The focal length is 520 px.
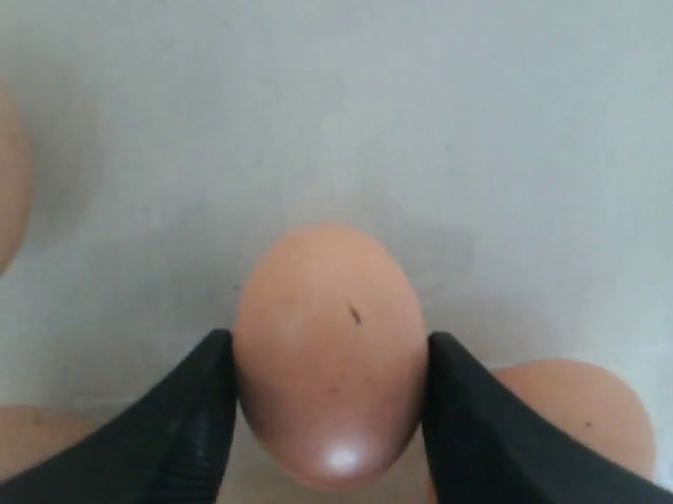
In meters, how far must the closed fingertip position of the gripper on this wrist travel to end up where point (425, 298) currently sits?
0.038

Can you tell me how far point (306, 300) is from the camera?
0.099m

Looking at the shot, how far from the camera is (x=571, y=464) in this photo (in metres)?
0.069

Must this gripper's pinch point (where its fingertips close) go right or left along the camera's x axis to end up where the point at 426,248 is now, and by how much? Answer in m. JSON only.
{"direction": "right", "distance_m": 0.026}

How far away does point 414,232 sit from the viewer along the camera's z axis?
0.141 metres

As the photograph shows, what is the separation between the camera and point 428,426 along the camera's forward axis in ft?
0.365

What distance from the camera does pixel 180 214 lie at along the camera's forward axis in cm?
12.9

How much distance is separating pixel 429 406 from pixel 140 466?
63 millimetres

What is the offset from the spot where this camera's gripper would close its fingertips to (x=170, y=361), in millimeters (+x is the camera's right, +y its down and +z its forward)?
(-42, 2, 16)

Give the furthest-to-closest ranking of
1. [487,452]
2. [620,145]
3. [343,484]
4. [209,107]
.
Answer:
[620,145] > [209,107] > [343,484] > [487,452]

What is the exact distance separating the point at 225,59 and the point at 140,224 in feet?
0.147

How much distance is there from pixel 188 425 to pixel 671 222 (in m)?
0.145

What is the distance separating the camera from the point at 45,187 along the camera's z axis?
4.82 inches

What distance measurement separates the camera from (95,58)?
0.118 metres

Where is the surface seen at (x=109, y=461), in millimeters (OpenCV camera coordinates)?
(-29, 30, 68)

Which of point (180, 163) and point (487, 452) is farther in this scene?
point (180, 163)

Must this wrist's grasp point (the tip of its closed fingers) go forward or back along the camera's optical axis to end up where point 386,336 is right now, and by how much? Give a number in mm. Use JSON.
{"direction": "back", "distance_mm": 21}

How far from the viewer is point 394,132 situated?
134 millimetres

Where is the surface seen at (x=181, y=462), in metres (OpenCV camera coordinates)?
(-0.023, 0.035, 0.080)

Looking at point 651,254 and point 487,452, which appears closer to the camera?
point 487,452

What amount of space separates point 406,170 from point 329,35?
0.039 metres

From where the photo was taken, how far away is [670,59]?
0.142 metres

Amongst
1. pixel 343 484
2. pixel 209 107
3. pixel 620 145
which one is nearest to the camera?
pixel 343 484

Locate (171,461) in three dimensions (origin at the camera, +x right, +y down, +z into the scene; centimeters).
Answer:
(-2.3, 3.3, 7.4)

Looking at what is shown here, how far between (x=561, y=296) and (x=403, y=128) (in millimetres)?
69

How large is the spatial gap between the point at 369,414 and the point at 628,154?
106 mm

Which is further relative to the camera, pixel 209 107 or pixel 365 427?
pixel 209 107
